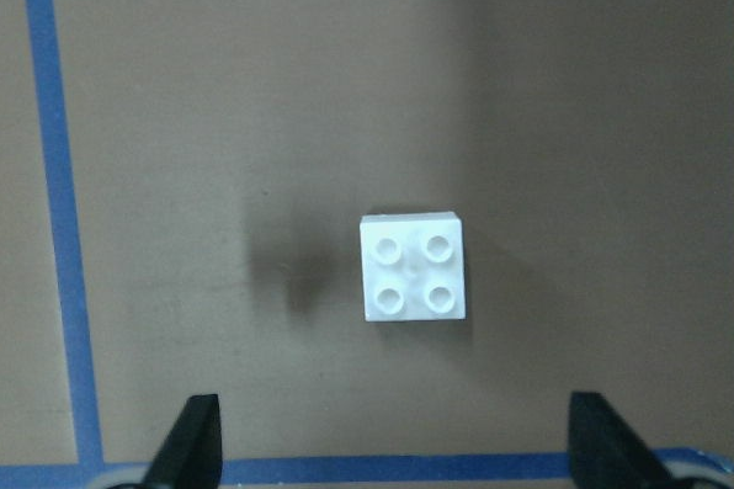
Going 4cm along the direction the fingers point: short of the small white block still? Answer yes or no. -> no
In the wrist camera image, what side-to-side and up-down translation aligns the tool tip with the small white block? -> 0.6cm right, 3.8cm up
